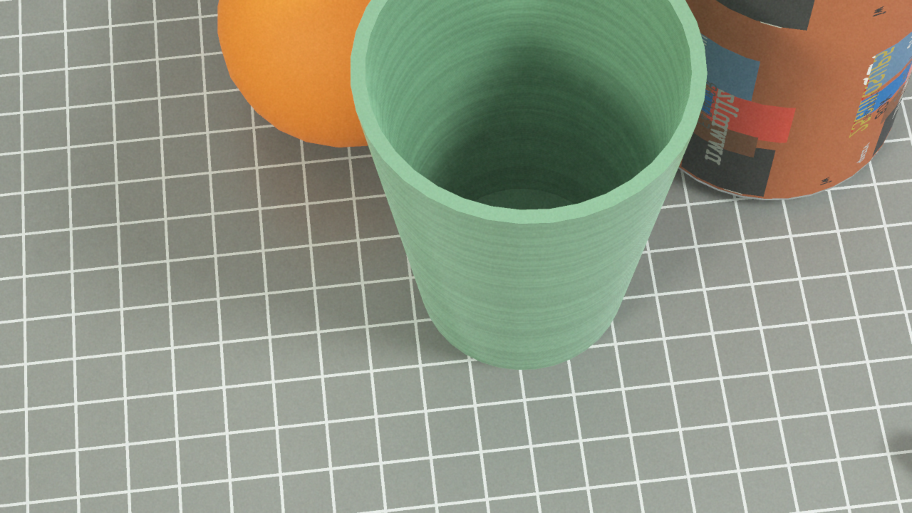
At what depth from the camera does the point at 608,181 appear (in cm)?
45.6

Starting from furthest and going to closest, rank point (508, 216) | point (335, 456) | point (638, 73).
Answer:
1. point (335, 456)
2. point (638, 73)
3. point (508, 216)

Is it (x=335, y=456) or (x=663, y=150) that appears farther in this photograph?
(x=335, y=456)

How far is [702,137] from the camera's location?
46.0 centimetres

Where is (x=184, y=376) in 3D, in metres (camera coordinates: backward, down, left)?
(-0.461, 0.028, 0.064)

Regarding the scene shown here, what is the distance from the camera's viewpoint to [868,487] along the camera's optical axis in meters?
0.446

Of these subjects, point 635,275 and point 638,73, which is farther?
point 635,275

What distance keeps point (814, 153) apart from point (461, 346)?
3.70 inches

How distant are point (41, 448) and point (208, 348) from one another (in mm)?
45

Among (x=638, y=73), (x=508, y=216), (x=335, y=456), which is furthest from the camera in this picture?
(x=335, y=456)

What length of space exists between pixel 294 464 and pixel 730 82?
132 mm

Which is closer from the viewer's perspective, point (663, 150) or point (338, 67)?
point (663, 150)

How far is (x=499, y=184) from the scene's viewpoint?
475 millimetres

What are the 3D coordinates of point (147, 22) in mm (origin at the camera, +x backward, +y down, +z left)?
(-506, -61, 80)

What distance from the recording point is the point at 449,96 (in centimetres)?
43.8

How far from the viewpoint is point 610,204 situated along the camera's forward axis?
37.2cm

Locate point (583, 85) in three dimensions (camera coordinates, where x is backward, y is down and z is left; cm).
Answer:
(-43.7, -3.8, -2.9)

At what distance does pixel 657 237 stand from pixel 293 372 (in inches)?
3.71

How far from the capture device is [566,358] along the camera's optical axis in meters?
0.459

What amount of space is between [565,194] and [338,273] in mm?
58

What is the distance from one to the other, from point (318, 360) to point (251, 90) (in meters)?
0.066

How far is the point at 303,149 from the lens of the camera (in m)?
0.488

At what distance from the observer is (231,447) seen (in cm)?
45.3
